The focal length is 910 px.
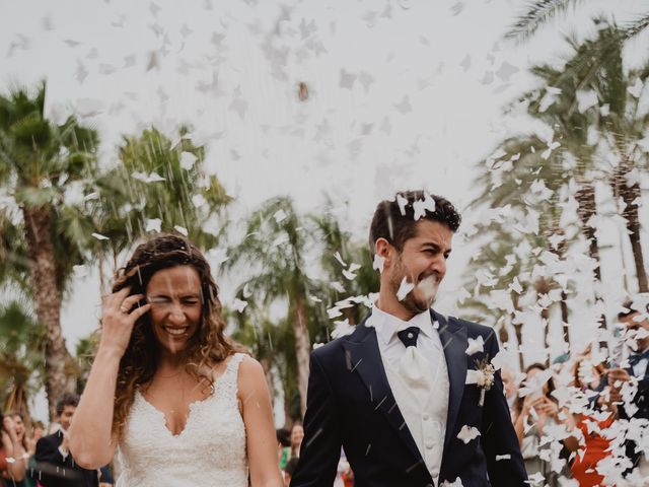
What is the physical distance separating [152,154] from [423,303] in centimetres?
1624

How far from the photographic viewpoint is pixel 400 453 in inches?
130

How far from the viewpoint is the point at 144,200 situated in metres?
21.1

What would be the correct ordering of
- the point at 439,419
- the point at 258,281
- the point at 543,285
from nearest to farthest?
the point at 439,419, the point at 543,285, the point at 258,281

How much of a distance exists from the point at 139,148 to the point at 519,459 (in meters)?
17.3

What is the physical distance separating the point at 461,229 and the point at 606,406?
2.01m

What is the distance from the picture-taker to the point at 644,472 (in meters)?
5.82

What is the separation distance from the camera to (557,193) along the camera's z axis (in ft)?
43.0

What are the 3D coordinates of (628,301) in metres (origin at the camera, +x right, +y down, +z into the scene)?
(1.91, 0.37, 5.70)

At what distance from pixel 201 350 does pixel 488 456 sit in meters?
1.24

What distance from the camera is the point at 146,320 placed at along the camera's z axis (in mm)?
3873

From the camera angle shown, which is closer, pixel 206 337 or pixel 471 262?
pixel 206 337

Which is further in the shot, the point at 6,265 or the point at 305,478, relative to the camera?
the point at 6,265

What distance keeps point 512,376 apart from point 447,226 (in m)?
4.37

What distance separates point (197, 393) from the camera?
3.84 m

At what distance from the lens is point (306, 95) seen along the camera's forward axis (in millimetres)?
4734

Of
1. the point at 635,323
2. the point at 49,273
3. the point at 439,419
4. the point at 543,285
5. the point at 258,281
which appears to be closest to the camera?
the point at 439,419

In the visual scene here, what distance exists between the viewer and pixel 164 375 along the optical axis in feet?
12.8

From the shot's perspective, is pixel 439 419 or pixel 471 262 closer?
pixel 439 419

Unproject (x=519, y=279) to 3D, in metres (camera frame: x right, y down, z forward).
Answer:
(1.35, 0.25, 6.26)

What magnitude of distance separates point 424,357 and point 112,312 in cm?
128

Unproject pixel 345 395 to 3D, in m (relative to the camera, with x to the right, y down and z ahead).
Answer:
(0.08, 0.58, 3.47)

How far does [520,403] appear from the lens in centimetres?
808
